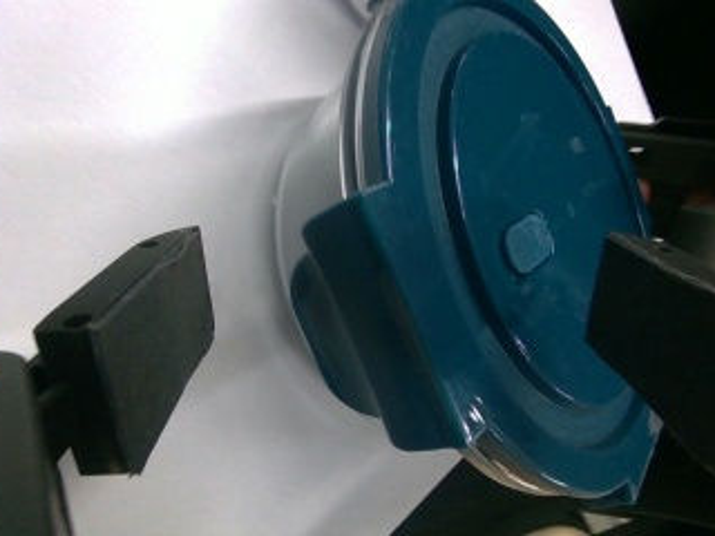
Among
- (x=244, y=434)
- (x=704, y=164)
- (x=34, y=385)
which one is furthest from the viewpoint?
(x=704, y=164)

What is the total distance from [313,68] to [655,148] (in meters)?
0.154

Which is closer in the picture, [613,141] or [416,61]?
[416,61]

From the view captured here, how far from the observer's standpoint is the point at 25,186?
108mm

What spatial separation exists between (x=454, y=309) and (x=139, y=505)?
0.083m

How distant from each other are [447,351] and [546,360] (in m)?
0.036

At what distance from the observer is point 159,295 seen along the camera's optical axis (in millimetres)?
81

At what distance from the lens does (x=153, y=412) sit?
7.8cm

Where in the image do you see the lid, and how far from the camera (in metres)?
(521, 188), 0.124 metres

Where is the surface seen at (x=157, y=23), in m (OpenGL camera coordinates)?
(-0.057, 0.070, -0.138)

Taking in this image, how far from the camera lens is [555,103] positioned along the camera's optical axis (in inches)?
5.82

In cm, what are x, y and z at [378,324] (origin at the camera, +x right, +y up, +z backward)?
(0.4, -1.0, -8.2)

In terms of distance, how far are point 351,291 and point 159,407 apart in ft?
0.121

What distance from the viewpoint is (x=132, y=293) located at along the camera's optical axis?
7.3 centimetres

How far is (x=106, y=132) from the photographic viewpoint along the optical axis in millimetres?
122

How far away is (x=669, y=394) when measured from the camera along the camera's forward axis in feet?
0.259

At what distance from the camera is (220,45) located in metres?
0.151

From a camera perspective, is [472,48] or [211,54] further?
[211,54]
